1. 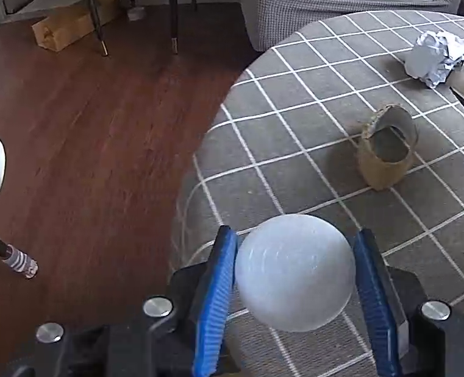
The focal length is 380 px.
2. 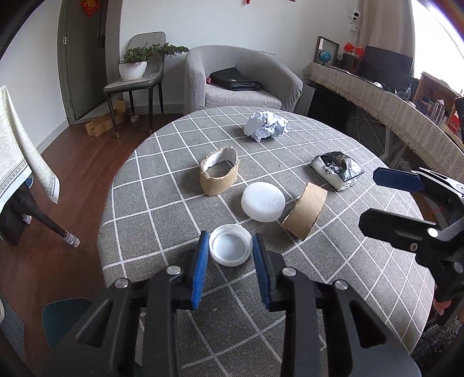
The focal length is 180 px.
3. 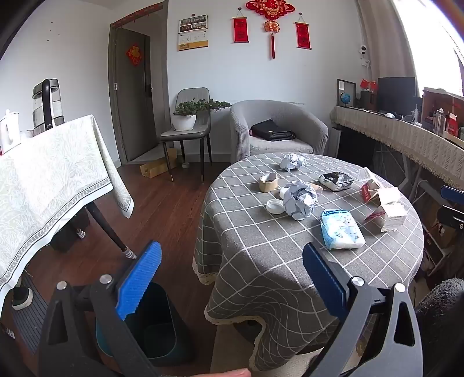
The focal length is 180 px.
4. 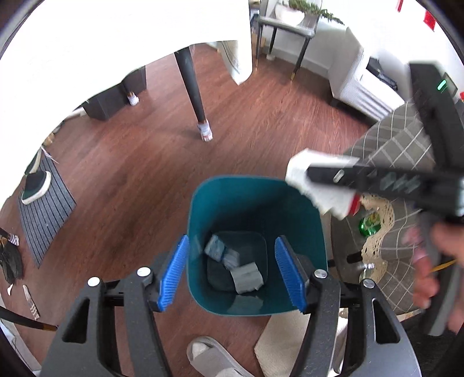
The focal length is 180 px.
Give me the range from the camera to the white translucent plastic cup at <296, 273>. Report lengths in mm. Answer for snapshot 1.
111
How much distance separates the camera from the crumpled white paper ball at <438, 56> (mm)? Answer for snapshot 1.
240
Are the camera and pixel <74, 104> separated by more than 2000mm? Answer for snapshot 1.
no
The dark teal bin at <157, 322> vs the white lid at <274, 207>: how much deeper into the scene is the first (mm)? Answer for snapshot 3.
210
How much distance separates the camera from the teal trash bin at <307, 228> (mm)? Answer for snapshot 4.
317
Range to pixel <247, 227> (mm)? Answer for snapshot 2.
143
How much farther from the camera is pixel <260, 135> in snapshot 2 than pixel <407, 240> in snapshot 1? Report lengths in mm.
50
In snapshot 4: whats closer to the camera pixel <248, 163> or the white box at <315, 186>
white box at <315, 186>
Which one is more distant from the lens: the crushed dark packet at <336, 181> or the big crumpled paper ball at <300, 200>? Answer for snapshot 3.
crushed dark packet
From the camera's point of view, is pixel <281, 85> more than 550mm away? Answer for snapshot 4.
yes
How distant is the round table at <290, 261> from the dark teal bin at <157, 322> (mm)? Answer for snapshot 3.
616
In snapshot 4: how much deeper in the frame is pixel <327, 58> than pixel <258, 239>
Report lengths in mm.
553
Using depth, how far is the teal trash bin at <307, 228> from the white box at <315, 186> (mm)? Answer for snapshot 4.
205
